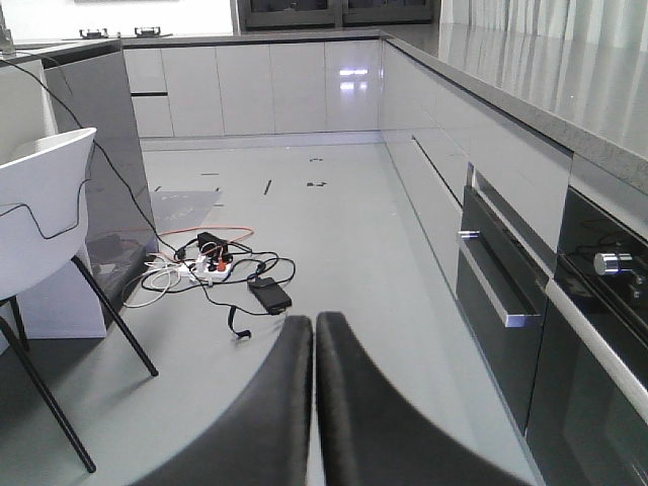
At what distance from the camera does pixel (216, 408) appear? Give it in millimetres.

1395 mm.

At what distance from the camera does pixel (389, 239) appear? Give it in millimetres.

2321 mm.

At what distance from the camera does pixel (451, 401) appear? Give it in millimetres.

1371 mm.

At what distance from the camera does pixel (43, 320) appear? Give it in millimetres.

1699 mm.

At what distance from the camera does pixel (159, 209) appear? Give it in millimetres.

2798 mm.

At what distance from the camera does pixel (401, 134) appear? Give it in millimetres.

2747 mm.

